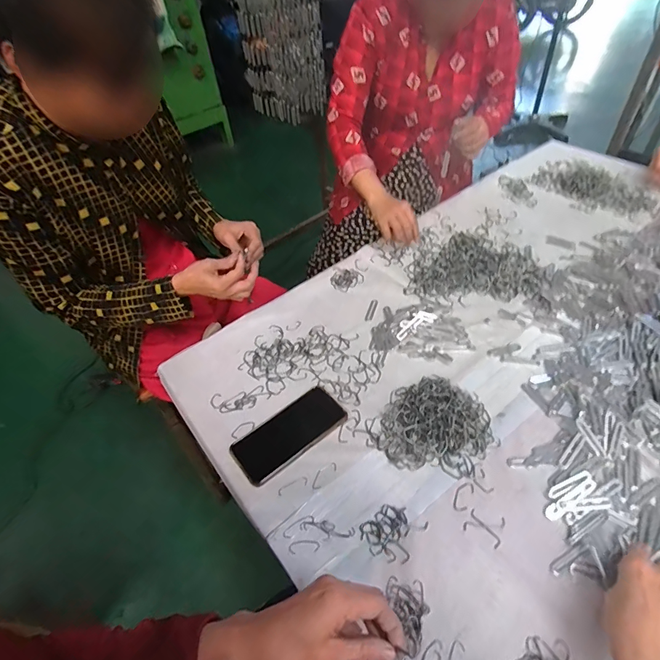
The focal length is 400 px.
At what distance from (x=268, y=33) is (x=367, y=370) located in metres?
1.353

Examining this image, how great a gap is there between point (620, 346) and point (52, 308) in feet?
3.103

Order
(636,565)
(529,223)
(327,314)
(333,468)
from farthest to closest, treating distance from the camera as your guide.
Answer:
1. (529,223)
2. (327,314)
3. (333,468)
4. (636,565)

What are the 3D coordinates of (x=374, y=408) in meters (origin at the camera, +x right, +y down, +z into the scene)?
(0.068, 0.120, 0.614)

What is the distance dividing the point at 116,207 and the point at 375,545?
0.671 metres

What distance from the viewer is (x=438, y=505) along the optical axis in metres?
0.510

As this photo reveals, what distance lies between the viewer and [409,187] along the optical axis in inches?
43.91

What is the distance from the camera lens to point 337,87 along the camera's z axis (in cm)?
93.5

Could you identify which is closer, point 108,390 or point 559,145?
point 559,145

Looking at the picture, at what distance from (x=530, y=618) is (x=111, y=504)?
1542 millimetres

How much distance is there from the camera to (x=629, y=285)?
2.398 feet

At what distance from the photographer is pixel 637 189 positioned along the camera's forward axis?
3.170 feet

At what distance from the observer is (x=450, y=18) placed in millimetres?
924

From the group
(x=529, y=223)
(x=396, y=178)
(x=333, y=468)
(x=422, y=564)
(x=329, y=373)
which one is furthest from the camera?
(x=396, y=178)

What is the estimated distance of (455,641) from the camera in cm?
41.8

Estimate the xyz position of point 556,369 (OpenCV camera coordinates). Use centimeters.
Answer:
(35.4, 6.2, 63.1)

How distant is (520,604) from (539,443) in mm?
201

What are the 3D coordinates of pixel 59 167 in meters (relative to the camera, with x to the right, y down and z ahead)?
(-0.409, -0.245, 0.609)

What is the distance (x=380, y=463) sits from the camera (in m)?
0.556

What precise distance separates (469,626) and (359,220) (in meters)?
0.991

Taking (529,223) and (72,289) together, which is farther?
(529,223)

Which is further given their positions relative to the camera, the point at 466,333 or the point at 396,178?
the point at 396,178

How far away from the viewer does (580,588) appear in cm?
43.9
